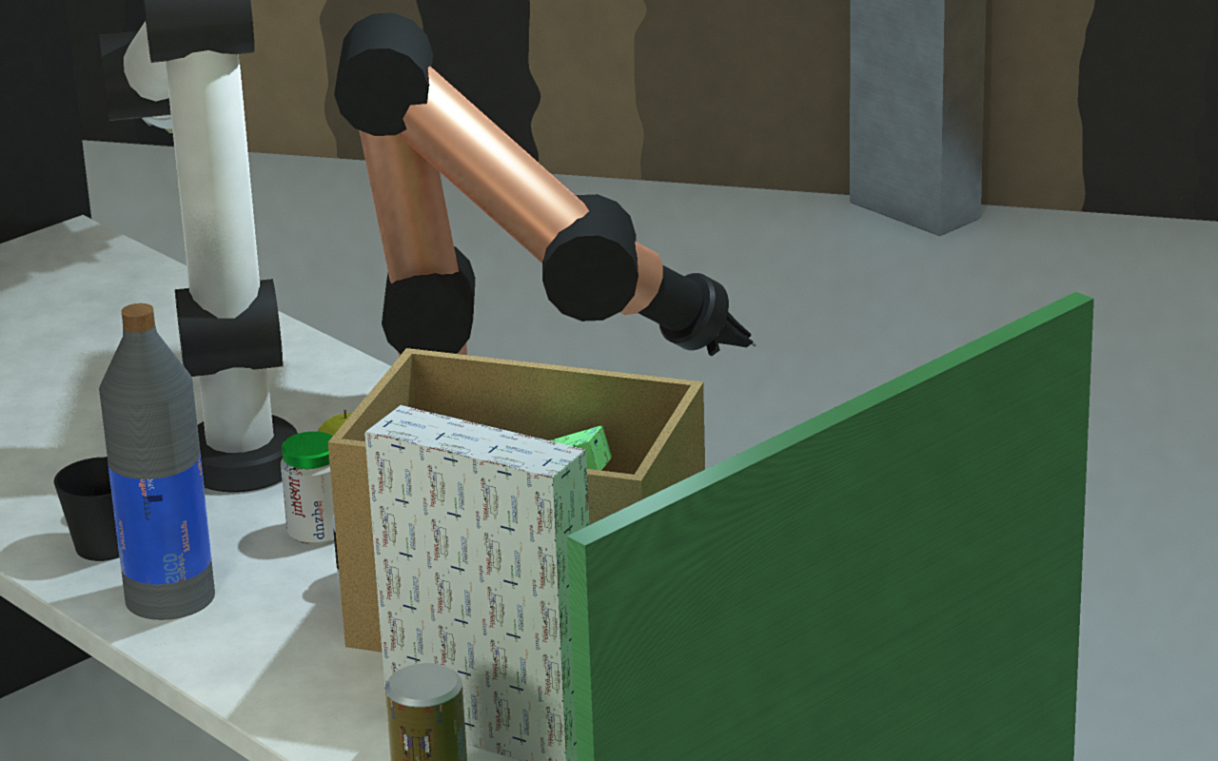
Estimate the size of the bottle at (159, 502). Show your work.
True size: about 31.9 cm
Opposite edges: (136, 303), (173, 619)
Size in the image = sqrt((173 - 136)^2 + (619 - 303)^2) = 318 px
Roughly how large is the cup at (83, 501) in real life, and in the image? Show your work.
True size: about 10.4 cm
Opposite edges: (79, 460), (91, 559)
Size in the image = sqrt((91 - 79)^2 + (559 - 460)^2) = 100 px
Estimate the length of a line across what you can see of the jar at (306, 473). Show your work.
True size: about 11.2 cm
Opposite edges: (306, 432), (308, 543)
Size in the image = sqrt((308 - 306)^2 + (543 - 432)^2) = 111 px
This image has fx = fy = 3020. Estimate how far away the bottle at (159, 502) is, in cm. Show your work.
Depth = focal length * true size / size in the image = 3020 * 31.9 / 318 = 302.9 cm
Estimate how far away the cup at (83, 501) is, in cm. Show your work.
Depth = focal length * true size / size in the image = 3020 * 10.4 / 100 = 314.1 cm
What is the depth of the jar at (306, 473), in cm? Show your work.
Depth = focal length * true size / size in the image = 3020 * 11.2 / 111 = 304.7 cm
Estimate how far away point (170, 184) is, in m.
5.497
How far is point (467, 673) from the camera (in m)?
2.670
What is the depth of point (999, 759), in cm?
269.6
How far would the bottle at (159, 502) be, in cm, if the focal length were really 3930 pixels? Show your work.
Depth = focal length * true size / size in the image = 3930 * 31.9 / 318 = 394.2 cm
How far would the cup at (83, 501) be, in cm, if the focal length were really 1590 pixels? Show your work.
Depth = focal length * true size / size in the image = 1590 * 10.4 / 100 = 165.4 cm
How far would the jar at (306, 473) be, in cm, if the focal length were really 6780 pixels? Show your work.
Depth = focal length * true size / size in the image = 6780 * 11.2 / 111 = 684.1 cm
